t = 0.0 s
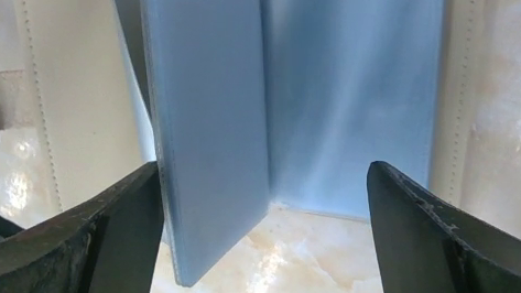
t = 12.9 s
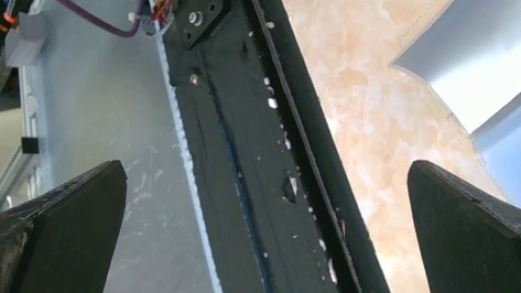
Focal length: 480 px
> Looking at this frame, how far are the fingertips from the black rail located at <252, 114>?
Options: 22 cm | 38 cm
22 cm
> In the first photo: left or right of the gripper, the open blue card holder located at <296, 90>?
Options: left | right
right
